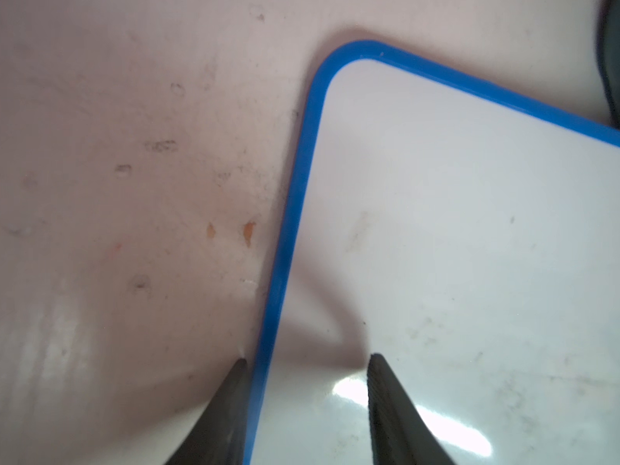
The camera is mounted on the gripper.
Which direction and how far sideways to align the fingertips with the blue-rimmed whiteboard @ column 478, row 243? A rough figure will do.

7 centimeters right, roughly.

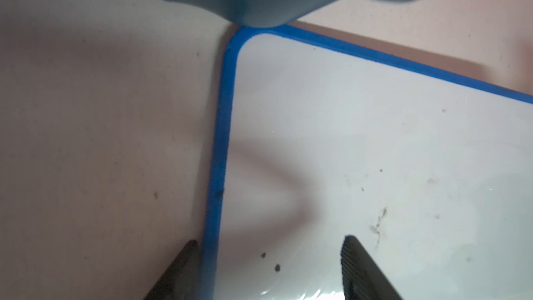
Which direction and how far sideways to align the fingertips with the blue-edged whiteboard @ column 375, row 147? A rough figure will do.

7 centimeters right, roughly.

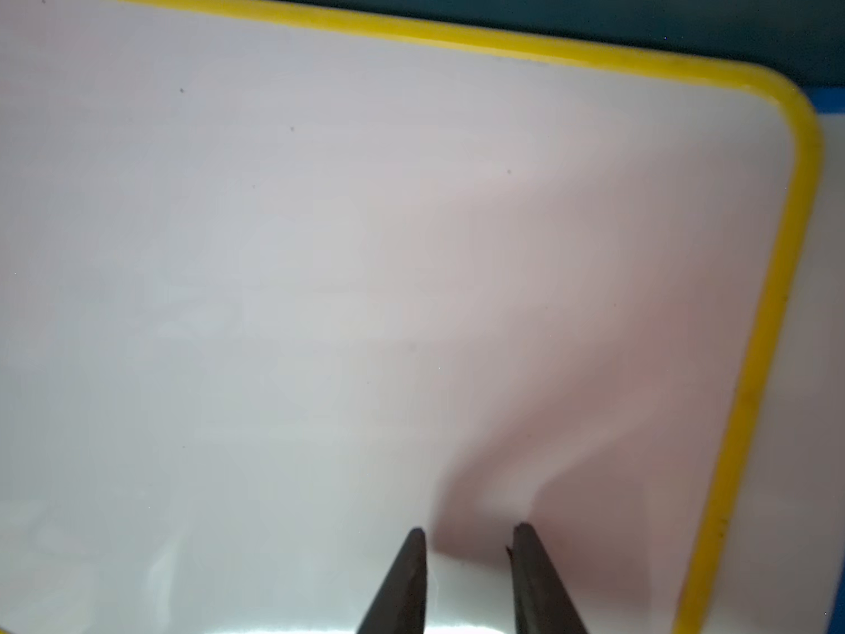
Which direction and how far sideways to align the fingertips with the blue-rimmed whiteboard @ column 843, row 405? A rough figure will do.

8 centimeters right, roughly.

